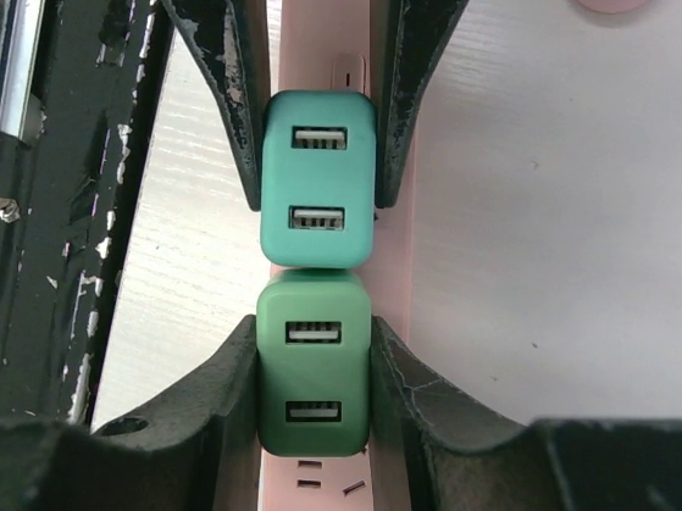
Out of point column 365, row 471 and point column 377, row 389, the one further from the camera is point column 365, row 471.
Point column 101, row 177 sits 21.9cm from the camera.
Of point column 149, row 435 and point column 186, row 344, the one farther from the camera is point column 186, row 344.
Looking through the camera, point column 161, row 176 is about 21.8cm away.
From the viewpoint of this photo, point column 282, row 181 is 11.8cm away.
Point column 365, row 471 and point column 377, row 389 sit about 6.8cm from each other.
